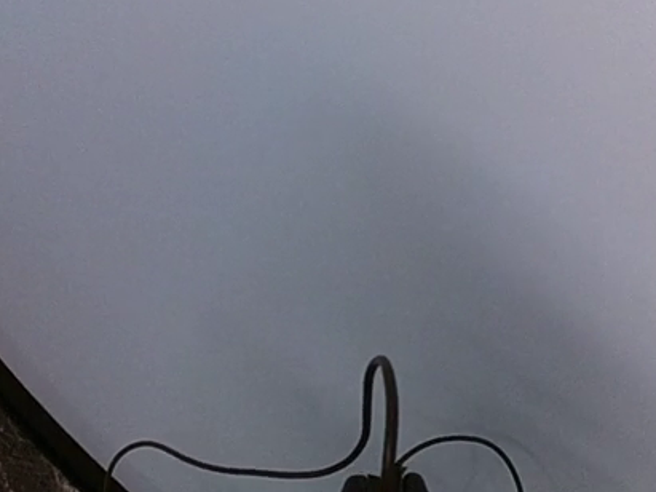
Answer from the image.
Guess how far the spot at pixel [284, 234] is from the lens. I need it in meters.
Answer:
0.242 meters
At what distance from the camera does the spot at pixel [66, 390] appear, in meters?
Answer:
0.388 meters
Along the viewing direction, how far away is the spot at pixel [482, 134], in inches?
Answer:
7.4 inches
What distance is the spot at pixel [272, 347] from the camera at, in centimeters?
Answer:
27.1 centimeters
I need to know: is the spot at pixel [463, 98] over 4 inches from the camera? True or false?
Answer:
true
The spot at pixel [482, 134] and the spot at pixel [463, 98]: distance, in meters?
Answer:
0.015 meters
